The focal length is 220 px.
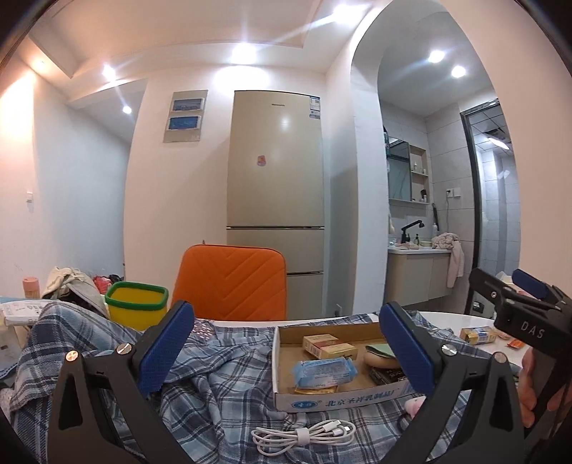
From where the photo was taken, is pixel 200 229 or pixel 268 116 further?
pixel 200 229

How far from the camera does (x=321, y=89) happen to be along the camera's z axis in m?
1.66

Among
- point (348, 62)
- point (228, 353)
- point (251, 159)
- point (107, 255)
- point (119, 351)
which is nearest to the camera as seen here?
point (119, 351)

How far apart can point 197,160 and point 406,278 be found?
1.77 m

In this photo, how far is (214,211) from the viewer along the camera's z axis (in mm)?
1551

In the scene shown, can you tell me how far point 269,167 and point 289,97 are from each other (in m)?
0.48

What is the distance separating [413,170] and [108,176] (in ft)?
12.69

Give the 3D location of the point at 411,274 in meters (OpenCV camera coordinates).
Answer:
(0.915, 0.260, 1.384)

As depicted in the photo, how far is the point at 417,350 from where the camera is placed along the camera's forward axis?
0.215 ft

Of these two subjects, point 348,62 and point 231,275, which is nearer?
point 231,275

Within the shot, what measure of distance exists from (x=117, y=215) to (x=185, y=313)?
138.76 inches

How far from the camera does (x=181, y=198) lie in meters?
1.50

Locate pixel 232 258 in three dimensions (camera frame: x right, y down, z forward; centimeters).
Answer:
(-14.9, 5.8, 61.7)

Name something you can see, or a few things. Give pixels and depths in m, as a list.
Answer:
- blue tissue pack [324, 371]: 0.246 m
- beige fridge [275, 200]: 1.127 m

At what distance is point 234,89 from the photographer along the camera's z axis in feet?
4.99

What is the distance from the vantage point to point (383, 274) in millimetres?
1352

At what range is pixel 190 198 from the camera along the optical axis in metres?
1.52

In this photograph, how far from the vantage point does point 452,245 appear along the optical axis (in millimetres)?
1449
